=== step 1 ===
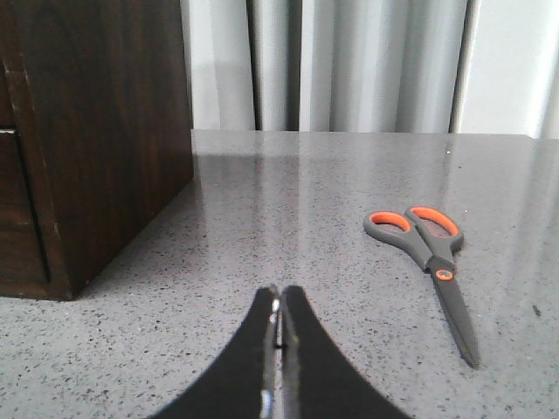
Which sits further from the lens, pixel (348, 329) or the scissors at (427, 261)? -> The scissors at (427, 261).
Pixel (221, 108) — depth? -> 28.7 inches.
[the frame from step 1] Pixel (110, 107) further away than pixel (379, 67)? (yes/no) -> No.
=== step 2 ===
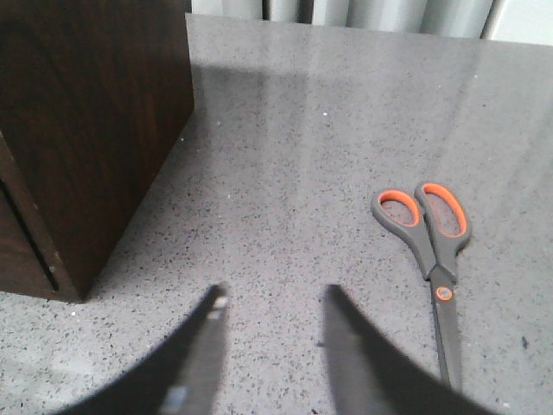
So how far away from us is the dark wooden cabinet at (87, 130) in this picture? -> 10.2 inches.
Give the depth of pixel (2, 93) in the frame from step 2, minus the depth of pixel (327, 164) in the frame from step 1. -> -14.7 inches.
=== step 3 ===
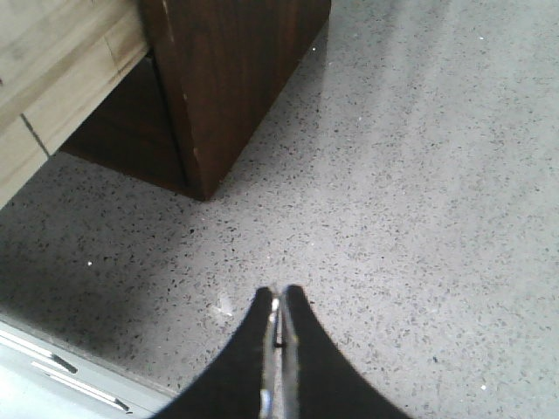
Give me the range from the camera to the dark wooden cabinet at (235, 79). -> 10.3 inches.
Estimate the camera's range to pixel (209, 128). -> 9.9 inches.
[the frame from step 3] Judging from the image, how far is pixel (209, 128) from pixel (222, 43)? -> 1.9 inches.
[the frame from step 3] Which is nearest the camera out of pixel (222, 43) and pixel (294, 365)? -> Pixel (294, 365).
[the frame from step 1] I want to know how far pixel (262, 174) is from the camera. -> 20.6 inches.
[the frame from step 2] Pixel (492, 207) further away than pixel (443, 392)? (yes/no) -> Yes.
